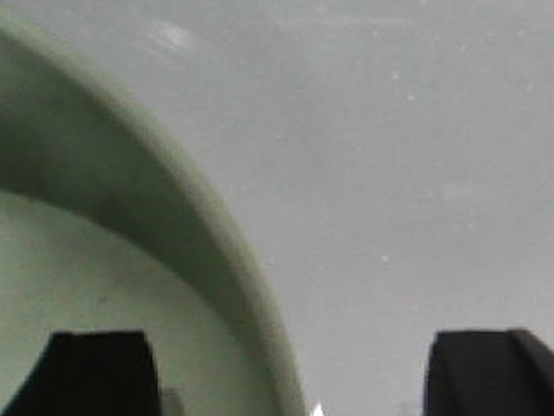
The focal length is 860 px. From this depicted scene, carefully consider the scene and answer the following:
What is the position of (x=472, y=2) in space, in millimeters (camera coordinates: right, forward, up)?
(34, 150, 36)

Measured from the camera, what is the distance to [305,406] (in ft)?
0.54

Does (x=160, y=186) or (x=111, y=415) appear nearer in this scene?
(x=111, y=415)

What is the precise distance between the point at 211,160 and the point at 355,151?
0.086 ft

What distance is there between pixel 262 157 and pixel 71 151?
0.03 metres

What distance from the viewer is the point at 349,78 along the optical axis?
154 mm

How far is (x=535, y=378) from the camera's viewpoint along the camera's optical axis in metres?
0.10

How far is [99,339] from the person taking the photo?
110 millimetres

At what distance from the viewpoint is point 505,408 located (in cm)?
9.8

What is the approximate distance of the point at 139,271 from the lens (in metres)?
0.15

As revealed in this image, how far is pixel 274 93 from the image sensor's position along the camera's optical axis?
0.507 feet

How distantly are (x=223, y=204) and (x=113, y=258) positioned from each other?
0.87 inches

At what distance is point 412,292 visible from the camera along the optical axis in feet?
0.53

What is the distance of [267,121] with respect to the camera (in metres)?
0.15

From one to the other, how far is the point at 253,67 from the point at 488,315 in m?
0.06

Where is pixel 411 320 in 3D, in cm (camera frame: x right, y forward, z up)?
(2.5, 16.1, -2.1)

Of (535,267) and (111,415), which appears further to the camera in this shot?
(535,267)

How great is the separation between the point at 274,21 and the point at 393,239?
45 mm

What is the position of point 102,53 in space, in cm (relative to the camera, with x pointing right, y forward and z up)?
(-3.1, 15.4, 2.8)
